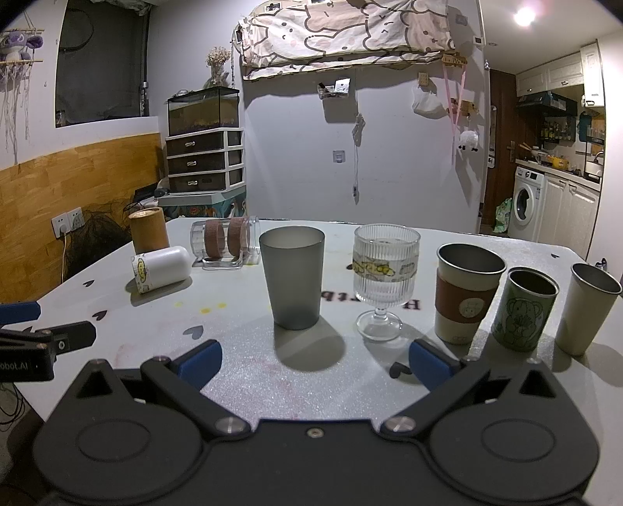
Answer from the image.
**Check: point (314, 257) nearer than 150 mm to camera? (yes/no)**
no

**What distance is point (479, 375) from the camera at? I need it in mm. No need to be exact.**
73 mm

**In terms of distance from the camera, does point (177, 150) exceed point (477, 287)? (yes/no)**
yes

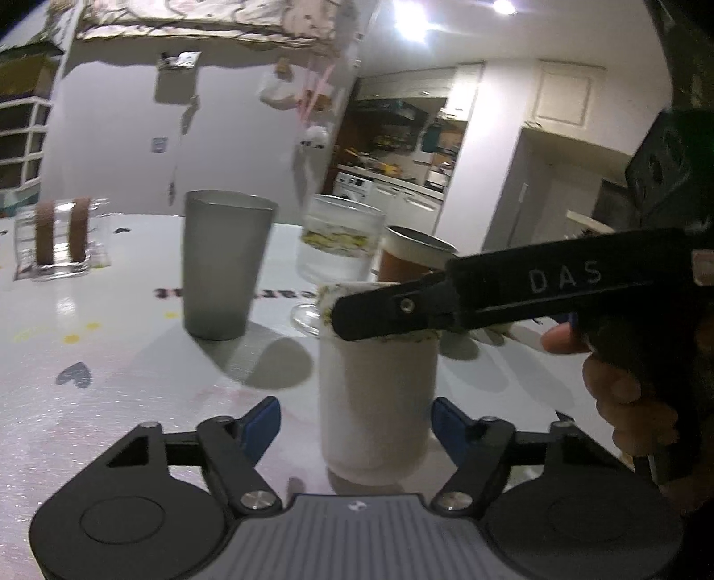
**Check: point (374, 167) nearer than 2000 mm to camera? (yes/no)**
no

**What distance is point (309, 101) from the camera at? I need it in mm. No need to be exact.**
1041 mm

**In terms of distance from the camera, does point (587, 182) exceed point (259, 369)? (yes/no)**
yes

